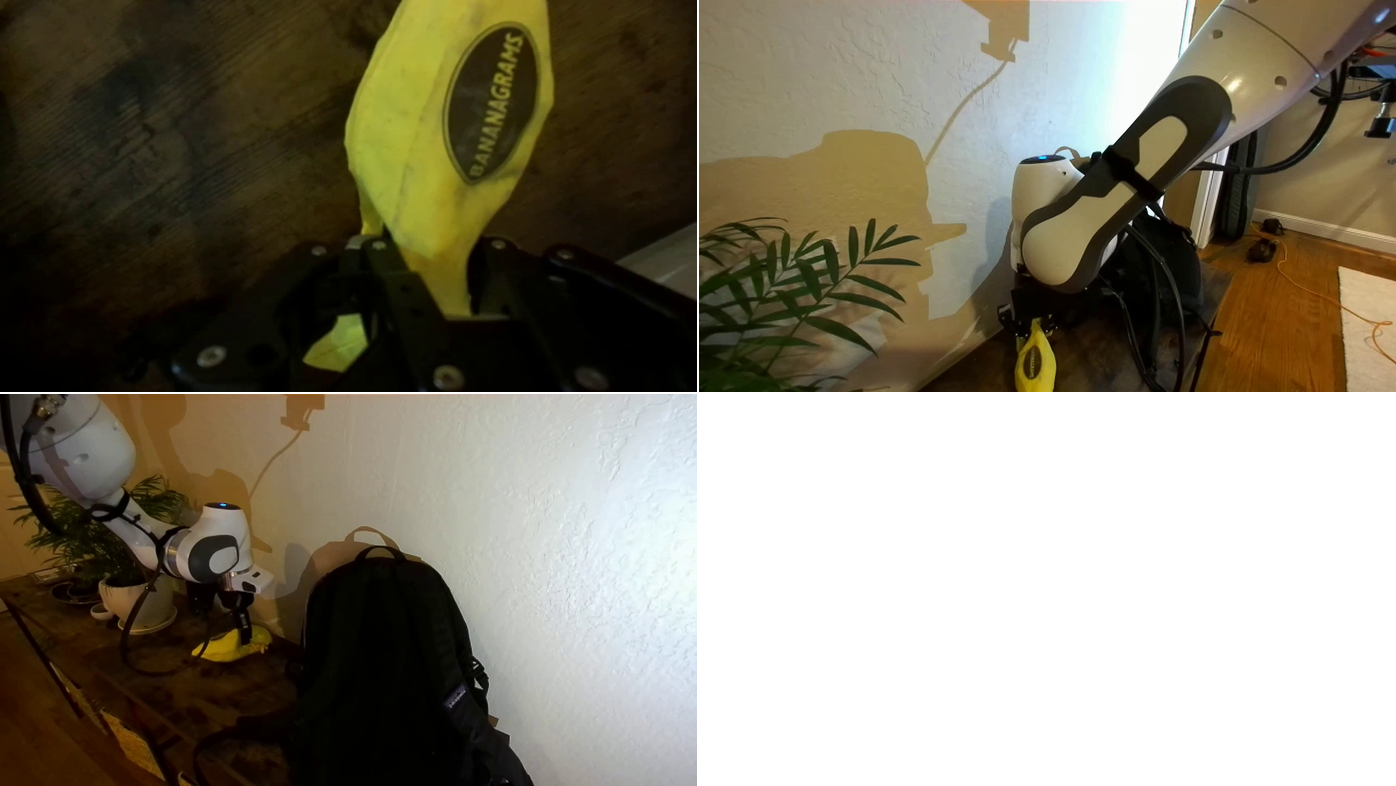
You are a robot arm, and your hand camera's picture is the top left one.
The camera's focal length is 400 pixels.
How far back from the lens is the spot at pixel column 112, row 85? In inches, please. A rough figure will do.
~8 in

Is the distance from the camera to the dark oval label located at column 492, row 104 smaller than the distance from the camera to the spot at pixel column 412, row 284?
no

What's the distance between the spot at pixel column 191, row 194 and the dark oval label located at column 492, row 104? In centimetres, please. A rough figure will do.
~17 cm

